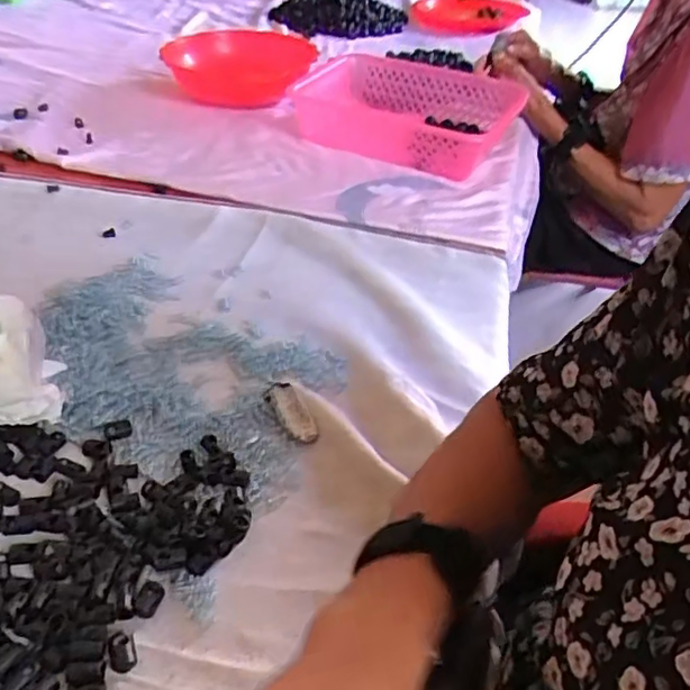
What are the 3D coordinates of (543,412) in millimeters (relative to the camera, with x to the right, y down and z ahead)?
(107, 37, 362)

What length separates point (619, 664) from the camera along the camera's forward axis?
9.64 inches

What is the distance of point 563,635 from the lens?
0.278 metres

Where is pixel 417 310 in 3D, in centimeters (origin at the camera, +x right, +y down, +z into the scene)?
(7.2, -3.4, 66.7)

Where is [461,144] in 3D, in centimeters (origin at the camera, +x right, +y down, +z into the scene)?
(15.3, -26.4, 88.4)

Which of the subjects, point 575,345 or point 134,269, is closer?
point 575,345

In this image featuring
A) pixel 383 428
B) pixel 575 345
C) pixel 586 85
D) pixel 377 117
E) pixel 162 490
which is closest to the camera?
pixel 575 345

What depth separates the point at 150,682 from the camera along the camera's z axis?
37.0cm

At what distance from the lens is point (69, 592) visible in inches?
15.63

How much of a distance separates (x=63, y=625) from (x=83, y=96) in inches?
35.21

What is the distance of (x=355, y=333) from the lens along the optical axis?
2.053 feet

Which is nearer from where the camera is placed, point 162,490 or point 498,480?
point 498,480

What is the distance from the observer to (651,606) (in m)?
0.242

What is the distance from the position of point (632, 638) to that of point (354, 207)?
65.7cm

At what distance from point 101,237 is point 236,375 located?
0.923 feet

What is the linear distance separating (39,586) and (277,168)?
63.7 centimetres

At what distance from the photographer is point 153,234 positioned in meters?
0.748

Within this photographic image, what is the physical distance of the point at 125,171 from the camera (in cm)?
86.4

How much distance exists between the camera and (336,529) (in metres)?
0.454

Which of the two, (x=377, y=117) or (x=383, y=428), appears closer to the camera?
(x=383, y=428)

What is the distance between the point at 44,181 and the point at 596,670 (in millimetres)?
800

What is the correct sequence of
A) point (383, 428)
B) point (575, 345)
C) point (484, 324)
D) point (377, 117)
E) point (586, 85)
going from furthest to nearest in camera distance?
point (586, 85)
point (377, 117)
point (484, 324)
point (383, 428)
point (575, 345)

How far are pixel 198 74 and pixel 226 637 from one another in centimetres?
94.4
